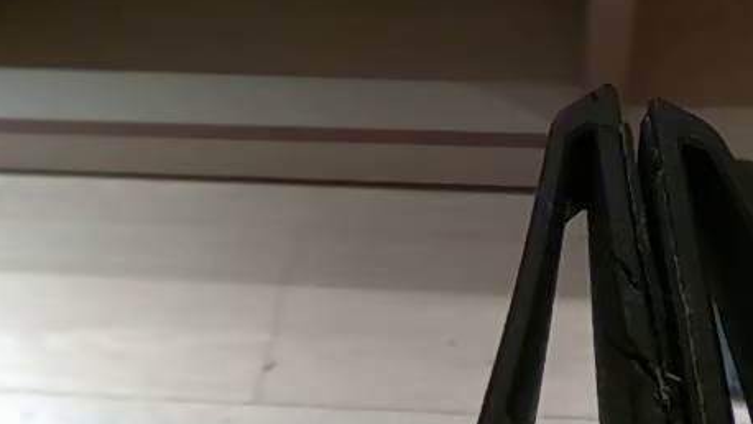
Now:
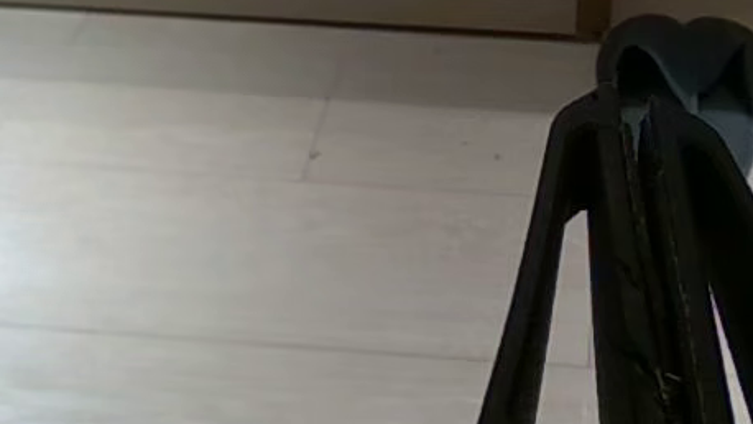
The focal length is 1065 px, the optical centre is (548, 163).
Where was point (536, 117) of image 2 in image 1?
hidden
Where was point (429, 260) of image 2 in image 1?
out of view
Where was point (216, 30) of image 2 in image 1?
[156, 194]
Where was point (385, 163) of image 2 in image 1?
[356, 373]
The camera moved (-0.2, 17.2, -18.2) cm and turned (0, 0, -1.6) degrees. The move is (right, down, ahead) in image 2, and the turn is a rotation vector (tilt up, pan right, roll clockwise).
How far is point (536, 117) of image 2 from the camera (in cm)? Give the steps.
Same point in image 1: hidden, so can't triangulate
Depth by eye ≈ 109.3 cm
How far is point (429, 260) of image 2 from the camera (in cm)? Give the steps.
Same point in image 1: out of view, so can't triangulate
Depth by eye ≈ 98.0 cm
